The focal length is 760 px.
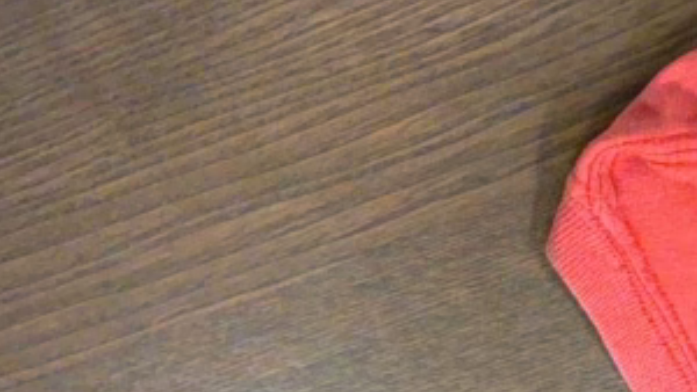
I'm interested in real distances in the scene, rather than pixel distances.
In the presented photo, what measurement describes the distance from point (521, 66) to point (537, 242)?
5.0 cm

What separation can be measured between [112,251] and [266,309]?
46 mm

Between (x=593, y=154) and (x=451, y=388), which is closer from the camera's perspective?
(x=593, y=154)

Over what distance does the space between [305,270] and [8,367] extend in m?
0.094

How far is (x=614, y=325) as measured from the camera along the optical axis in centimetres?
19.7

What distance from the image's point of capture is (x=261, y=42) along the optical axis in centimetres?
21.4

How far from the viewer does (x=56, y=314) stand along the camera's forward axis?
0.238m

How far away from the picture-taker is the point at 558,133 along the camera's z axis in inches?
7.94

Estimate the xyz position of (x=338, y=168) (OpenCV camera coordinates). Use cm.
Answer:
(-0.2, -0.8, 21.5)

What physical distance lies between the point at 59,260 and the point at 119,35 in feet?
0.219

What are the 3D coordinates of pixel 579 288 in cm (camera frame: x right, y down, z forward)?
(6.3, 2.6, 19.9)

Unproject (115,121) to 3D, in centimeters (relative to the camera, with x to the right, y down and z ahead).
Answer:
(-6.2, -2.0, 22.5)

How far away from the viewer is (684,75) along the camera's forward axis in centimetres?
18.0

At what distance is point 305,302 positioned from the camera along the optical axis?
224 millimetres

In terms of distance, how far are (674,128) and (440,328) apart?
0.087 meters

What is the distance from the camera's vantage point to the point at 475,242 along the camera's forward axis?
0.693 feet

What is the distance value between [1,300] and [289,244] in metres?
0.086

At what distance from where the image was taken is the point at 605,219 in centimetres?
19.5

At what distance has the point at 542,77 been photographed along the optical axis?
0.200 m

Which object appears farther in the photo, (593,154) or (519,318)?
(519,318)
